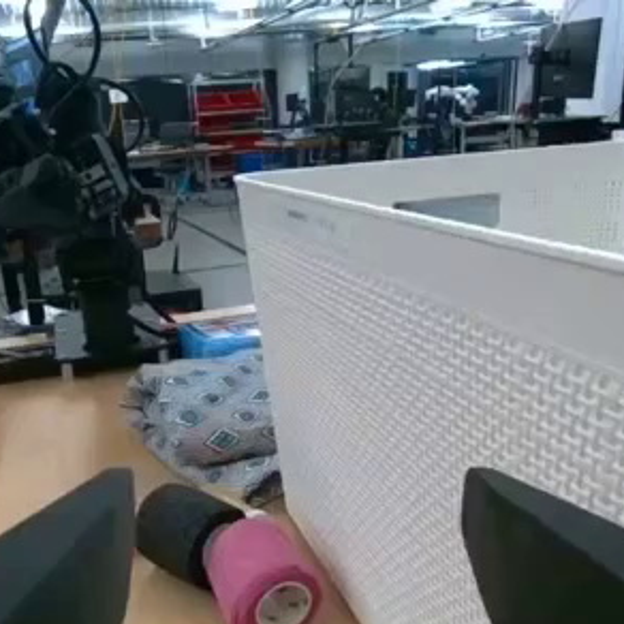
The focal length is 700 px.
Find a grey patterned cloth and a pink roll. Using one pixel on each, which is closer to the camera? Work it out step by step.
Grey patterned cloth: at (195, 402), depth ≈ 51.4 cm
Pink roll: at (268, 586), depth ≈ 33.5 cm
Compare the depths: 33.5 < 51.4
Closer to the camera: pink roll
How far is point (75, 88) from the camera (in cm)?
62.7
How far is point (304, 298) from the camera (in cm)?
32.8
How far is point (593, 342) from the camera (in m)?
0.146
